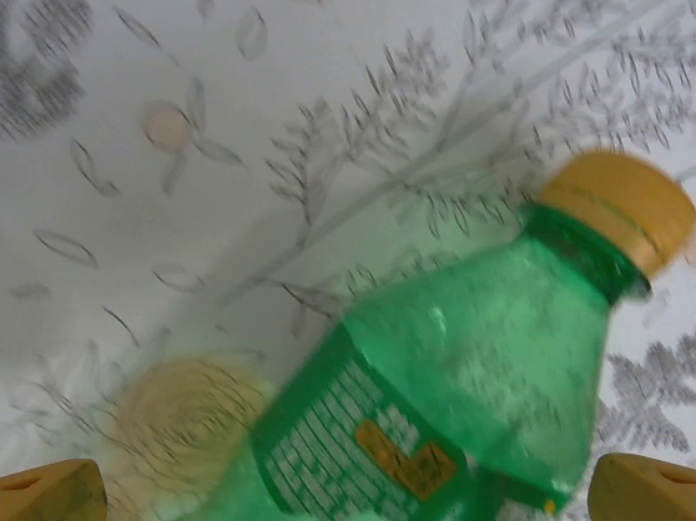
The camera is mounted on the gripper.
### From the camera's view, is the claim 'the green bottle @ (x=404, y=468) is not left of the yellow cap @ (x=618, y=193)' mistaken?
yes

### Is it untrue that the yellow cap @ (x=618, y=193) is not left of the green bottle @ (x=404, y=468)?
no

